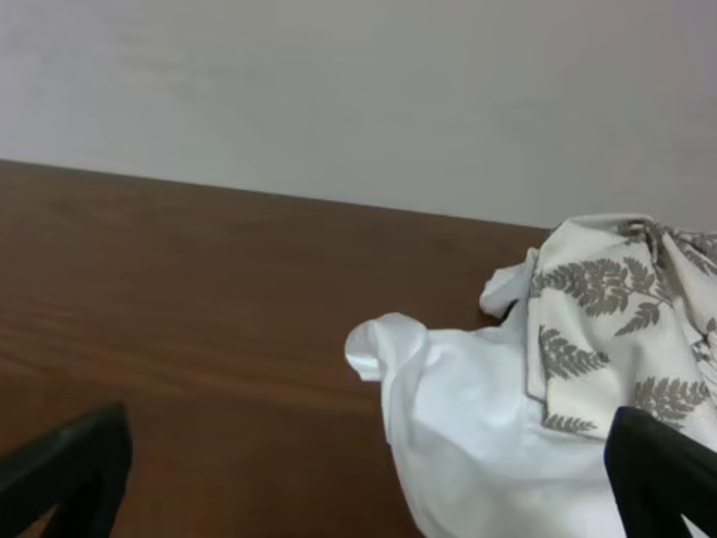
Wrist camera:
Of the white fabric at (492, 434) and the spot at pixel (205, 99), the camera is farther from the spot at pixel (205, 99).
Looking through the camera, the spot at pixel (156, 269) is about 17 inches away.
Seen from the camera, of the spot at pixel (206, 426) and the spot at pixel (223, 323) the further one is the spot at pixel (223, 323).
